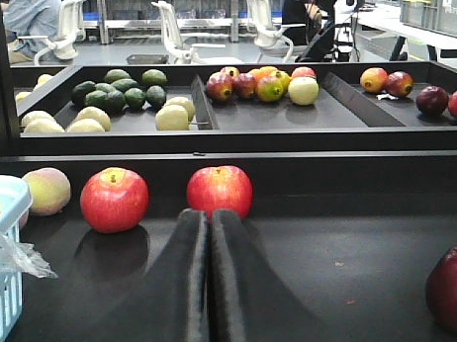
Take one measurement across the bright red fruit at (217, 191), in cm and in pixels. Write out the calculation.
Physical span ≈ 9.6 cm
Edges: (187, 191), (252, 191)
Span in pixels = 252 - 187 = 65 px
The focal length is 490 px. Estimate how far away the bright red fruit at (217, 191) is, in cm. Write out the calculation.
Distance from the camera = focal length · physical span / span in pixels = 490 · 9.6 / 65 = 72.4 cm
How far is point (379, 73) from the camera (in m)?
1.43
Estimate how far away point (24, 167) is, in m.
0.81
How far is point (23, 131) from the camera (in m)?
1.01
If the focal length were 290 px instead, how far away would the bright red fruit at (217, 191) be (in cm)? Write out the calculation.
Distance from the camera = focal length · physical span / span in pixels = 290 · 9.6 / 65 = 42.8 cm
